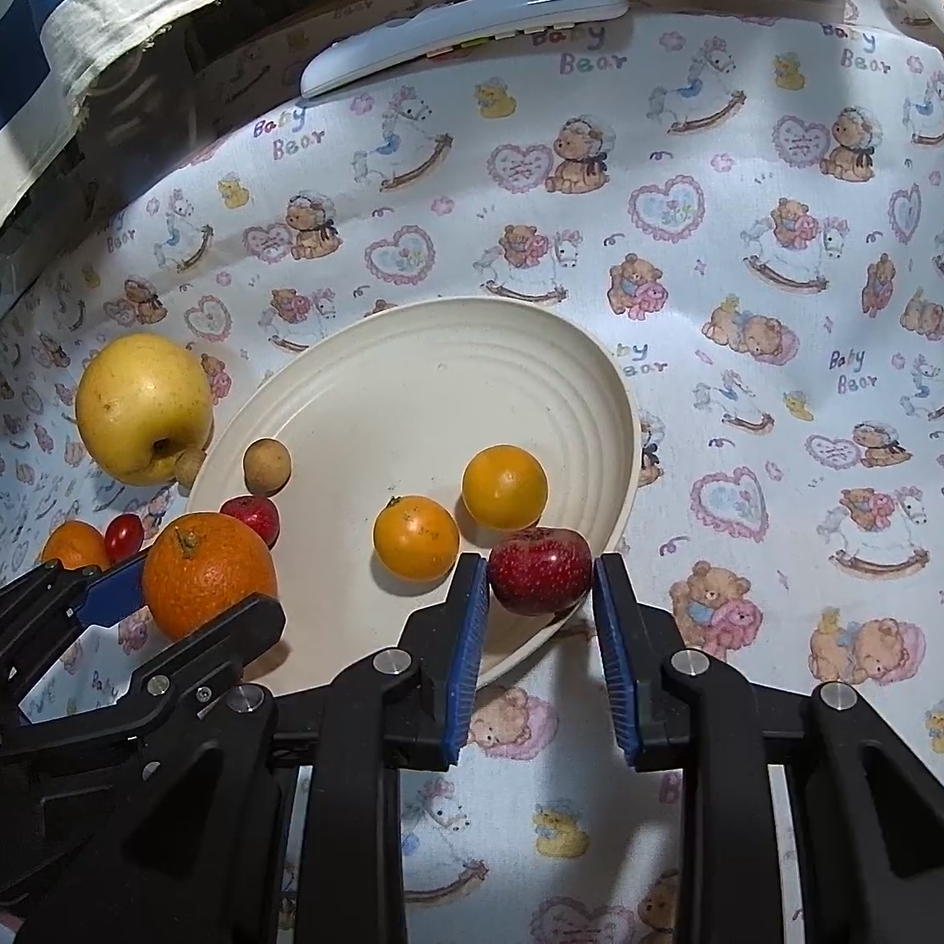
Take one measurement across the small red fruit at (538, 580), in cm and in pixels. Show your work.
True size: about 2.2 cm
Edge pixels: (536, 616), (542, 527)
Apparent size = sqrt((542 - 536)^2 + (616 - 527)^2) = 89 px
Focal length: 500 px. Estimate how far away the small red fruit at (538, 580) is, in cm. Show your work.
Distance = focal length * true size / apparent size = 500 * 2.2 / 89 = 12.4 cm
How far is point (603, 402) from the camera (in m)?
0.185
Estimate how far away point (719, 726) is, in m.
0.061
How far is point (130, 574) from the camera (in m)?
0.126
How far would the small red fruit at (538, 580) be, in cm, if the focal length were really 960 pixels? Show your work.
Distance = focal length * true size / apparent size = 960 * 2.2 / 89 = 23.7 cm
